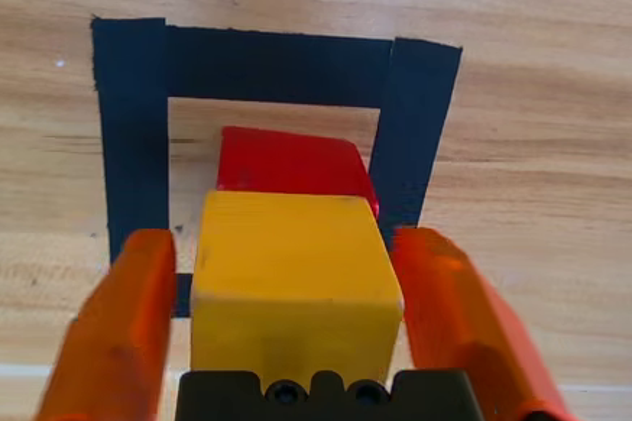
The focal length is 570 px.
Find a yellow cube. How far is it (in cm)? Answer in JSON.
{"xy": [297, 292], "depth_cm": 10.1}
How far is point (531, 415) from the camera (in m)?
0.09
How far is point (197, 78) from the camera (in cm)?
16.1
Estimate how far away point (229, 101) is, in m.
0.17
